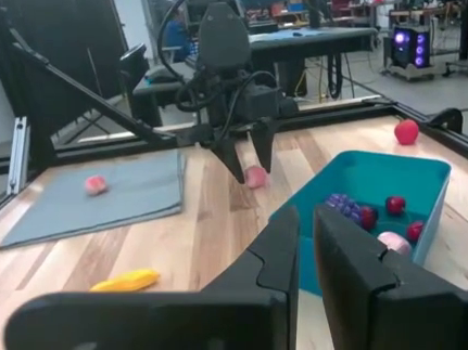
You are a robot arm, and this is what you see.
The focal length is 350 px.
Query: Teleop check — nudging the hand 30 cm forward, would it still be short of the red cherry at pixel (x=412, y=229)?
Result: no
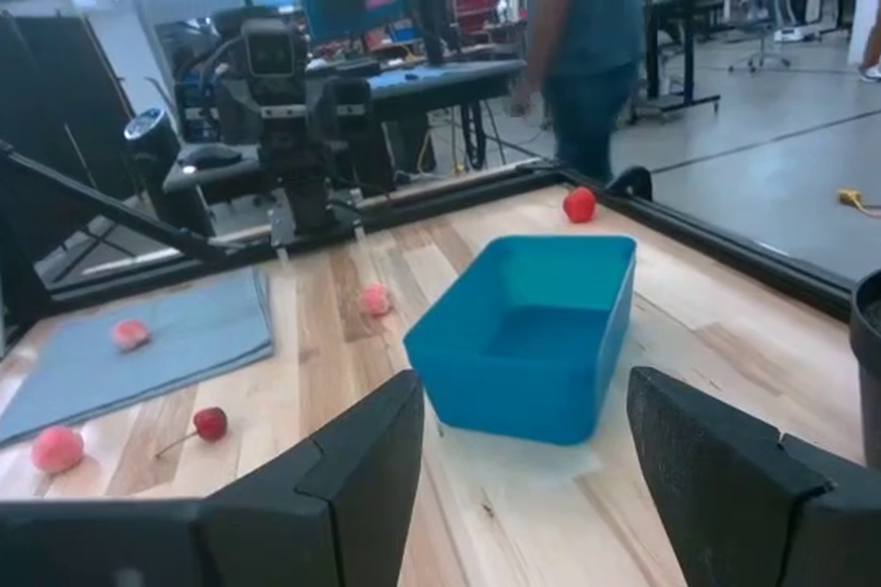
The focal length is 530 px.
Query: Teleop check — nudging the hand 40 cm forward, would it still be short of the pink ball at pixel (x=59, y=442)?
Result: no
